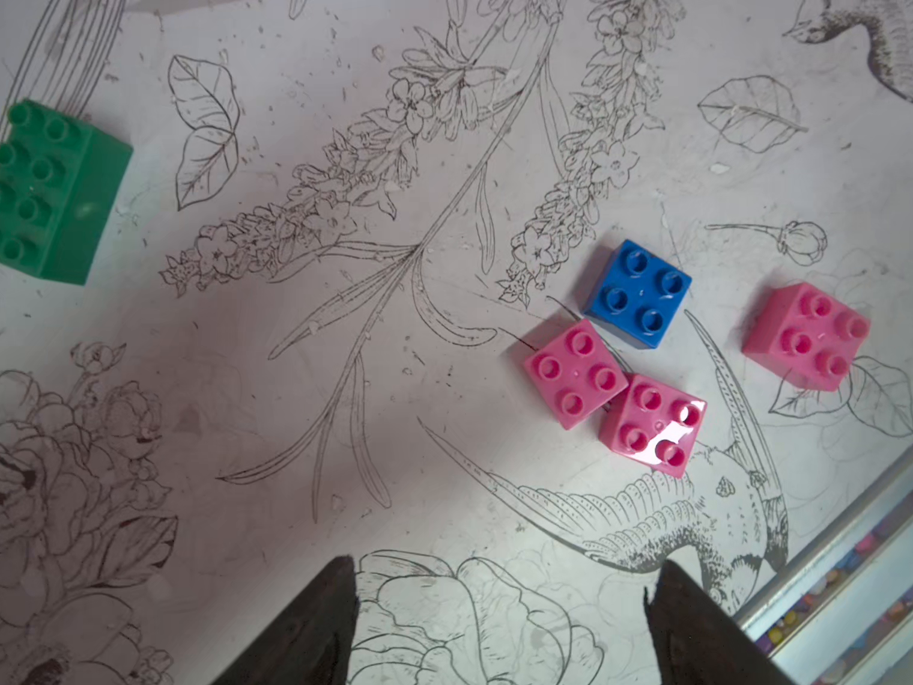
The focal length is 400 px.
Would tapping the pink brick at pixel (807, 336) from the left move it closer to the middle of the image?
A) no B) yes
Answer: A
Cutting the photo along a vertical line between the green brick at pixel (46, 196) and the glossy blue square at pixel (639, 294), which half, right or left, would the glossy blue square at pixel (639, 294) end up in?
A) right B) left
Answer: A
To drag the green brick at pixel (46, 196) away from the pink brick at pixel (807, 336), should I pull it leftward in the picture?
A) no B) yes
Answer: B
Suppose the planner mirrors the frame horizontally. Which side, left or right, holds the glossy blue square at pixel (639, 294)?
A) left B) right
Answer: A
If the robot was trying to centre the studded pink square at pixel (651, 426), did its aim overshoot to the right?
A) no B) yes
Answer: A
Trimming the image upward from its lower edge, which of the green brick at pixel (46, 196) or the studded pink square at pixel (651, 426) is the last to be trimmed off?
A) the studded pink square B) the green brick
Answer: B
